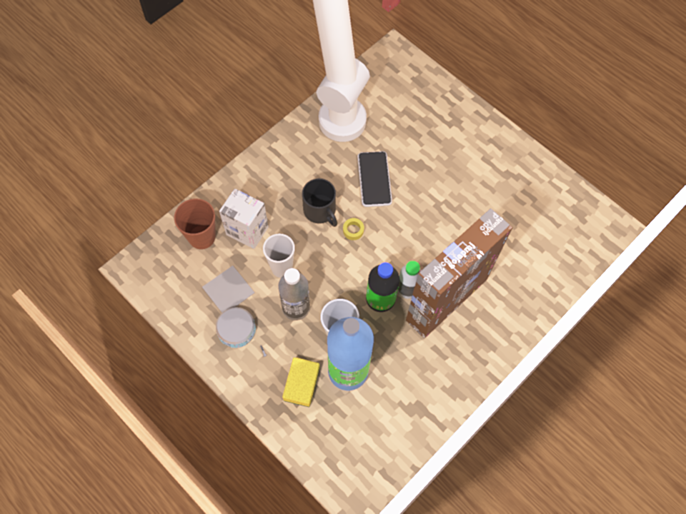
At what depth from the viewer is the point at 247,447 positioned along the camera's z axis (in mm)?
2333

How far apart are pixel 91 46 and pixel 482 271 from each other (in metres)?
1.97

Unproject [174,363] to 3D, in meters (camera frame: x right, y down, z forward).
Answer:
(-0.529, 0.334, 2.435)

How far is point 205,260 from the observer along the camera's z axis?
70.38 inches

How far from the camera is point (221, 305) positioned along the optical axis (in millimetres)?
1742

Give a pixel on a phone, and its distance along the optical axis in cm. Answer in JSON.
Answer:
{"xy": [374, 179], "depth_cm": 186.8}

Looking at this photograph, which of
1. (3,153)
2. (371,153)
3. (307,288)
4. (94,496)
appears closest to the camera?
(307,288)

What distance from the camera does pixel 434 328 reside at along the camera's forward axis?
5.598ft

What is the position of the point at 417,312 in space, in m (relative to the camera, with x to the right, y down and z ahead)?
(0.157, 0.117, 1.632)

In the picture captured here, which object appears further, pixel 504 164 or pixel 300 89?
pixel 300 89

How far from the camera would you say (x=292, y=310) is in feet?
5.49

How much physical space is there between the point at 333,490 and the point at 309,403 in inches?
7.20

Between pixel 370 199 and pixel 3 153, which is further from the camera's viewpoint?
pixel 3 153

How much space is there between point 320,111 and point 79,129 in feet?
4.06

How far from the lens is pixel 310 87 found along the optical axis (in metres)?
2.86

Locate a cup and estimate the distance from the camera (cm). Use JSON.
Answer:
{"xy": [196, 222], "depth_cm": 180.4}

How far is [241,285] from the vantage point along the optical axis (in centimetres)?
176.1

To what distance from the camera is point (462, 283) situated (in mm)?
1561

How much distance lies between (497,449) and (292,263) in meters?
1.01
